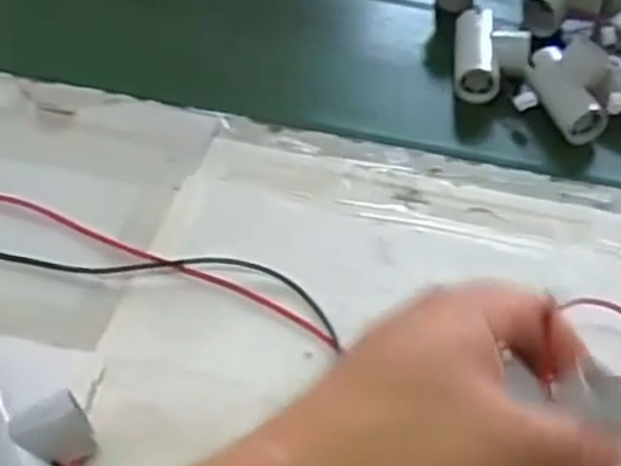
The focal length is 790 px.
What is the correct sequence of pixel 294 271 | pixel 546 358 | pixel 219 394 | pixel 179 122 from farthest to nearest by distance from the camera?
1. pixel 179 122
2. pixel 294 271
3. pixel 219 394
4. pixel 546 358

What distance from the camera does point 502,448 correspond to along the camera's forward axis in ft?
0.83

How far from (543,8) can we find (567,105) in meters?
0.12

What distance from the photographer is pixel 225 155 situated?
0.58m

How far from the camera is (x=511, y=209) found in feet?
1.73

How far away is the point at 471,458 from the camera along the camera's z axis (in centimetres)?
24.8

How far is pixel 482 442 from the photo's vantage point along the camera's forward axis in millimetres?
248

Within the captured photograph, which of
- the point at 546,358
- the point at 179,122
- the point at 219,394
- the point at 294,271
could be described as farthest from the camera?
the point at 179,122

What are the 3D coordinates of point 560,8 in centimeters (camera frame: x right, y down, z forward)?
(20.4, -18.2, 63.5)

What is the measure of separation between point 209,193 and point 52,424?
192 millimetres

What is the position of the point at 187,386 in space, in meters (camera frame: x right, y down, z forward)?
(-0.065, 0.086, 0.457)

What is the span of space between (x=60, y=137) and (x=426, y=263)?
0.900 ft

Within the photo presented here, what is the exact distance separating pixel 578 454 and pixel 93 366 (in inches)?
11.46

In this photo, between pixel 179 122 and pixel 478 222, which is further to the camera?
pixel 179 122

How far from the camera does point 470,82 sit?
1.987ft

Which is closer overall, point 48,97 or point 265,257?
point 265,257

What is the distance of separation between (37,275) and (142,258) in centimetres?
5.9

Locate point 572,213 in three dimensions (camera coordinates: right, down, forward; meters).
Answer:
(0.178, -0.014, 0.517)

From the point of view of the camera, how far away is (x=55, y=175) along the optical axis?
1.907 ft

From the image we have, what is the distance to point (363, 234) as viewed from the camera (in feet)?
1.70

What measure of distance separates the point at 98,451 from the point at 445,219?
0.25 meters

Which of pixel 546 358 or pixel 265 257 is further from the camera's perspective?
pixel 265 257

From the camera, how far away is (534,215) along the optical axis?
1.705 feet
